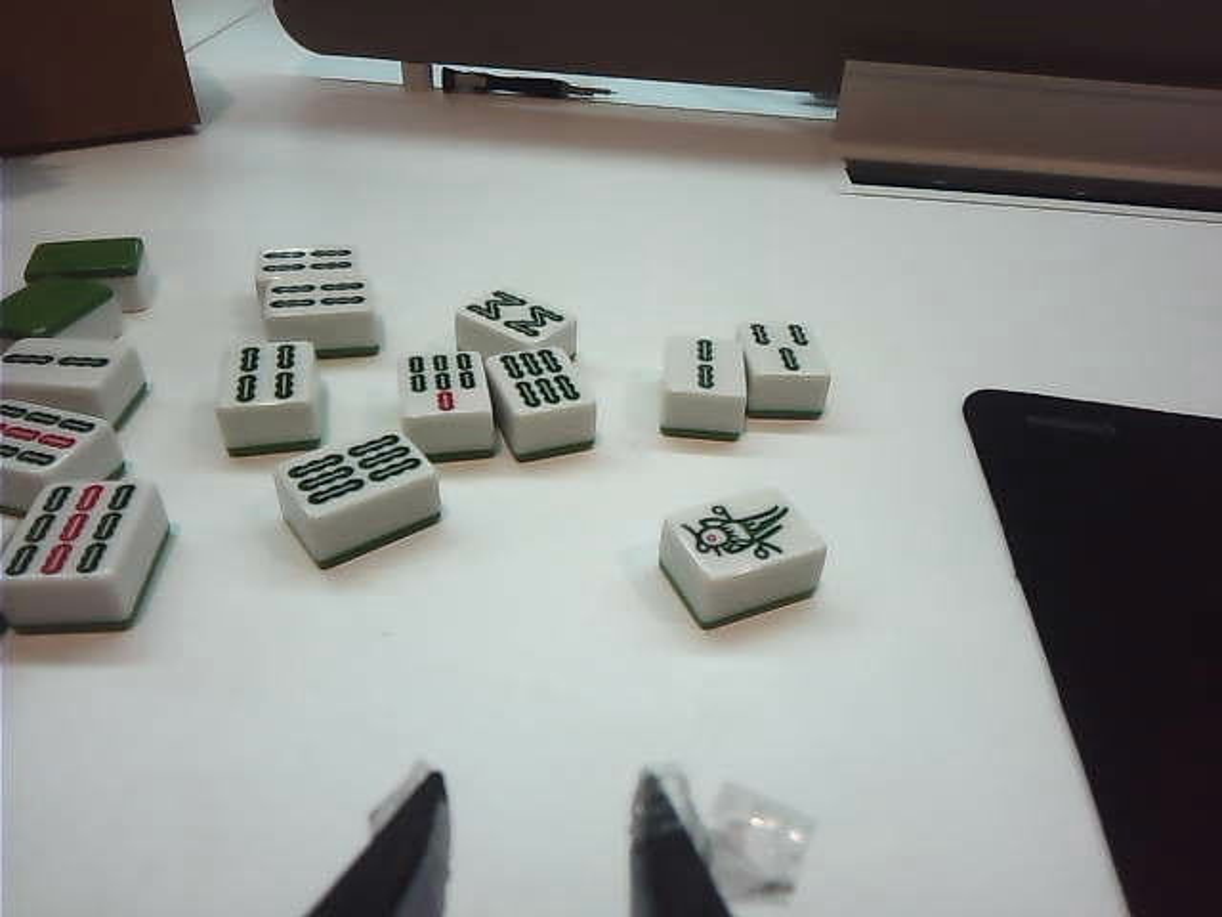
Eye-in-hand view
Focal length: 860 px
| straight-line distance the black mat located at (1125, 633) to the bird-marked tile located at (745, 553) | 12.3 cm. |
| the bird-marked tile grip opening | 4.9 cm. |
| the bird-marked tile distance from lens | 26.4 cm. |
